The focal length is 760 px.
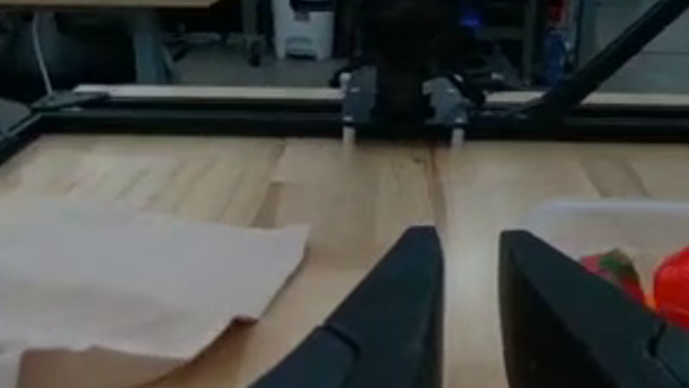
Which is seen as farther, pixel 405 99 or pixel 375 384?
pixel 405 99

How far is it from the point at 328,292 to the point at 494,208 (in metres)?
0.185

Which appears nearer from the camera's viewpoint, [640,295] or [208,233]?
[640,295]

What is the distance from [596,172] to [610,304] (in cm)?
63.5

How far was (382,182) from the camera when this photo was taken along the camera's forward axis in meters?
0.663

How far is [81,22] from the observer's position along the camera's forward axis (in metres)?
2.539

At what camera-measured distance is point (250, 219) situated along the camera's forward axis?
0.594 metres

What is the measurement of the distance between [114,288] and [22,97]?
241.8cm

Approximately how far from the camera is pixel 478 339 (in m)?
0.439

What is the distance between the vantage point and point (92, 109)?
0.829m

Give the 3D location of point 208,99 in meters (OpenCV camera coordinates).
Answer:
(-0.148, -0.104, 0.844)

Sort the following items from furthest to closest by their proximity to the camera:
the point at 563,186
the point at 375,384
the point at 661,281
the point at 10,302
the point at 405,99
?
the point at 405,99 > the point at 563,186 > the point at 10,302 > the point at 661,281 > the point at 375,384

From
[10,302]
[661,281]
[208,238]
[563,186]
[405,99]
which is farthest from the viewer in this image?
[405,99]

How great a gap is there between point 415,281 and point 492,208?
53.7 cm

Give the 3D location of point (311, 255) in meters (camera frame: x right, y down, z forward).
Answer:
(-0.022, 0.042, 0.538)

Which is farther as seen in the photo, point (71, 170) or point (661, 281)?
point (71, 170)

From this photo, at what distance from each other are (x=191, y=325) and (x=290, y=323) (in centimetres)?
5.9

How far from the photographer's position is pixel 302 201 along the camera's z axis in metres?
0.627

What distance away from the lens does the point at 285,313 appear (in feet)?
1.544

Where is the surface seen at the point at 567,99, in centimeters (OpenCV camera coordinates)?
(22.7, -9.5, 75.2)

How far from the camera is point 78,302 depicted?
0.459 m

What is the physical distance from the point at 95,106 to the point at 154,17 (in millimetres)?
1698

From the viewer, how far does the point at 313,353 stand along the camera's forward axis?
2.77 inches
